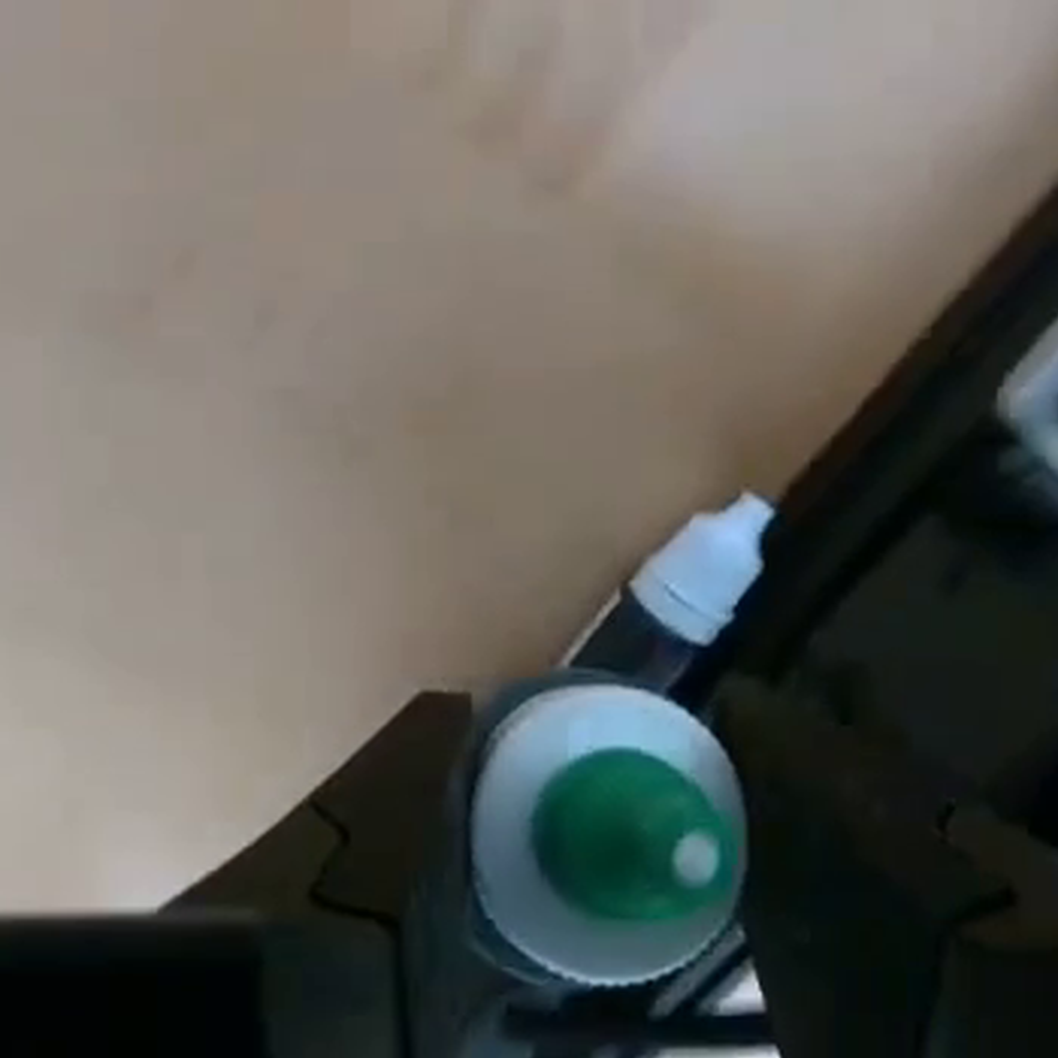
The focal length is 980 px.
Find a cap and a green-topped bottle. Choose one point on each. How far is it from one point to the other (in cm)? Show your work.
Cap: pixel (512, 878), depth ≈ 8.3 cm
Green-topped bottle: pixel (606, 829), depth ≈ 8.1 cm
Difference in the image plane ≈ 0.9 cm
Depth difference = 8.3 - 8.1 = 0.2 cm
Distance = √(difference in the image plane² + depth difference²) = √(0.9² + 0.2²) = 0.9 cm
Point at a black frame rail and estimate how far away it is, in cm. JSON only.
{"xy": [835, 509], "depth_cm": 16.6}
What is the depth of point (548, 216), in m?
0.14
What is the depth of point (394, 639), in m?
0.17
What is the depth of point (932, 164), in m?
0.15
